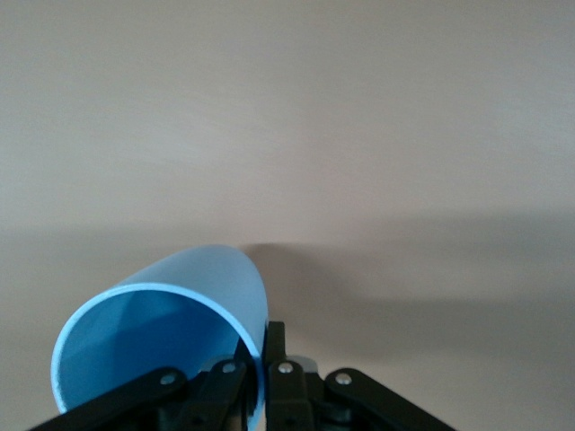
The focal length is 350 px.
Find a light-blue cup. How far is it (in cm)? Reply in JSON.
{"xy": [182, 313], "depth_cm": 21.8}
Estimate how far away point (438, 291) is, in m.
0.241
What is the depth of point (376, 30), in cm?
22.6
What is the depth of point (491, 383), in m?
0.243
